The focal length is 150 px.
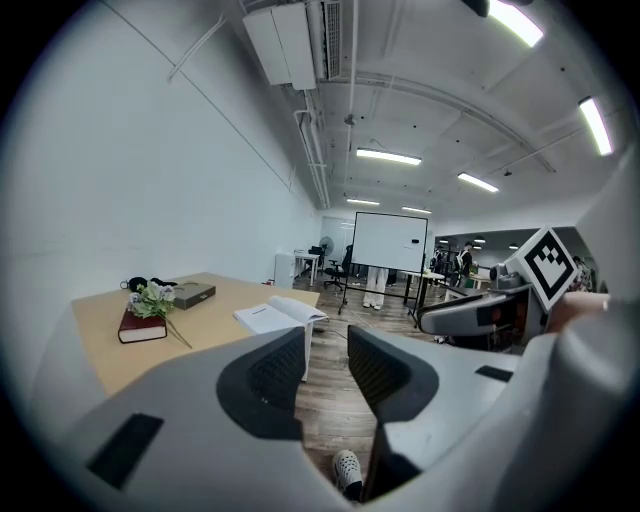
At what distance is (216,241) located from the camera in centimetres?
123.4

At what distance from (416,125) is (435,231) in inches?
153.58

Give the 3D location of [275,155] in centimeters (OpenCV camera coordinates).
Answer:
(-76.5, -157.2, 210.2)

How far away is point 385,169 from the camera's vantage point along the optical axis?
164.27 inches

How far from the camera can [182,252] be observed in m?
0.871

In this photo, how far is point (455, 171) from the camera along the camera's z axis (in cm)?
313.8

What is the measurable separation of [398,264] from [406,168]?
10.979ft

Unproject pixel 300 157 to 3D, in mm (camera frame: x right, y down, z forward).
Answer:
(-563, -2361, 3307)

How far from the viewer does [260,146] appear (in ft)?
5.386

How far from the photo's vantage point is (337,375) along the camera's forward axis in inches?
43.39

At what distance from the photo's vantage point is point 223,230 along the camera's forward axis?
4.289 feet

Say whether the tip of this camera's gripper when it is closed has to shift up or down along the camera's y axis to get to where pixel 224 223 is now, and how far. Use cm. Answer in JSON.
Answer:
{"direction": "up", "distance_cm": 35.2}

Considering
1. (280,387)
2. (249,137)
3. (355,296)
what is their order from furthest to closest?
(355,296) → (249,137) → (280,387)

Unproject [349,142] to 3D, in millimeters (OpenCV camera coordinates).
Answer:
(493, -2120, 2470)

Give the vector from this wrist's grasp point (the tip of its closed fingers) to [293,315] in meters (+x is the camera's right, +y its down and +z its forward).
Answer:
(-0.136, 0.210, 0.502)

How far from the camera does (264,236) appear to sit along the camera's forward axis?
7.236ft

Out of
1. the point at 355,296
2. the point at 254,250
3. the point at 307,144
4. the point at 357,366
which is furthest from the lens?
the point at 355,296

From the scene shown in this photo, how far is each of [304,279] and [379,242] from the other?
269.7 centimetres

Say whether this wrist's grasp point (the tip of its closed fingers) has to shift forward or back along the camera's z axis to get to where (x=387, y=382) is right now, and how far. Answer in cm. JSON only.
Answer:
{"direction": "back", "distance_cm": 4.6}

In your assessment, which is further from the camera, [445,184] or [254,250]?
[445,184]

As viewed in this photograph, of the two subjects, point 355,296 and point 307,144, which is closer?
point 307,144

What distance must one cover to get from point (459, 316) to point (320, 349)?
164.6 cm

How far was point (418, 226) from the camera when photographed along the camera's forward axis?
87.40 inches

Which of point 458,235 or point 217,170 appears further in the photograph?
point 458,235

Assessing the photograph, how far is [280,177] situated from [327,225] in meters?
3.224

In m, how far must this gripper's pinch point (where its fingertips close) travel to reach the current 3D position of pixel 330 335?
1.891

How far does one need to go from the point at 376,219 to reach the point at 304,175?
8.331 feet
